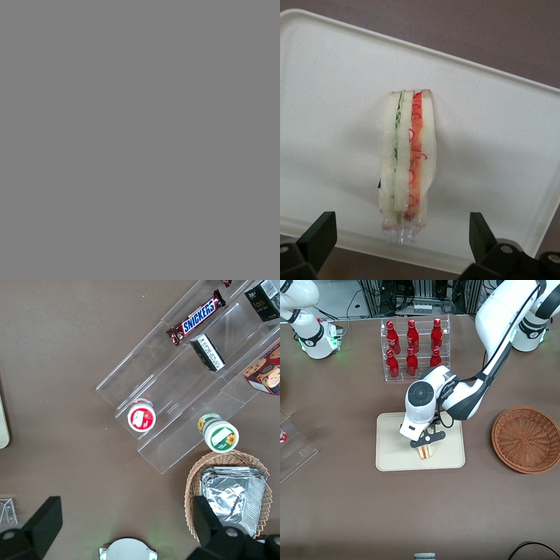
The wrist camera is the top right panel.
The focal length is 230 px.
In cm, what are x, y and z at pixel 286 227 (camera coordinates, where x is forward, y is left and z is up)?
(29.4, 17.4, -11.5)

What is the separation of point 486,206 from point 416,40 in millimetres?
222

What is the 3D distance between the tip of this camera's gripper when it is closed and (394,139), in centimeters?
8.2

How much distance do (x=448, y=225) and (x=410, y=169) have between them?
0.14m

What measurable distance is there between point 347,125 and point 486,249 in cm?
21.2

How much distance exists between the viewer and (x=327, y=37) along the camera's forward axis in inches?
9.84

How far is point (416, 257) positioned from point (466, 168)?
0.14m

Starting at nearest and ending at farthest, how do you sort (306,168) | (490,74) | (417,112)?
1. (417,112)
2. (490,74)
3. (306,168)

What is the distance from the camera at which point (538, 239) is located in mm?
304

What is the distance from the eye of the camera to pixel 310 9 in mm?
246

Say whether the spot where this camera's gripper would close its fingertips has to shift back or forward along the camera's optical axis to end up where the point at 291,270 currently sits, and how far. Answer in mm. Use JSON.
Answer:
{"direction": "back", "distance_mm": 78}

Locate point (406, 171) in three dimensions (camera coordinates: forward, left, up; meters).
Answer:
(0.200, 0.012, -0.028)

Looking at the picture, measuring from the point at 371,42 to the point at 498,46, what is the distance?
5.59 inches

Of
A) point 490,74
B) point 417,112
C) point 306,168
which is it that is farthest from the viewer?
point 306,168

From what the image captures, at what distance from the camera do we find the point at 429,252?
310mm

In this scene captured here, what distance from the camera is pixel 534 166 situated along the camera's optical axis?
28.5 centimetres

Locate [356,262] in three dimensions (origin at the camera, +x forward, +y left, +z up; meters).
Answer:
(0.313, 0.089, -0.171)

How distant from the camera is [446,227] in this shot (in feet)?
0.99

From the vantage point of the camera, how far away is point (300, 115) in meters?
0.27

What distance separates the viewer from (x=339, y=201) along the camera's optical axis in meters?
0.29

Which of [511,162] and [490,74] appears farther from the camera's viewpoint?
[511,162]

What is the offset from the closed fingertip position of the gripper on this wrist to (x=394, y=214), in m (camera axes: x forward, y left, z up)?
(0.021, 0.010, -0.006)

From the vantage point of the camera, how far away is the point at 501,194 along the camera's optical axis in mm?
292

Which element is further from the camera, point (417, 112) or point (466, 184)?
point (466, 184)

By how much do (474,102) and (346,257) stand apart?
0.27 m

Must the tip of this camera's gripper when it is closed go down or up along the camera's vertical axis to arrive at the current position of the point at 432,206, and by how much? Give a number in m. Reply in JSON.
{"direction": "down", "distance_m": 0.032}
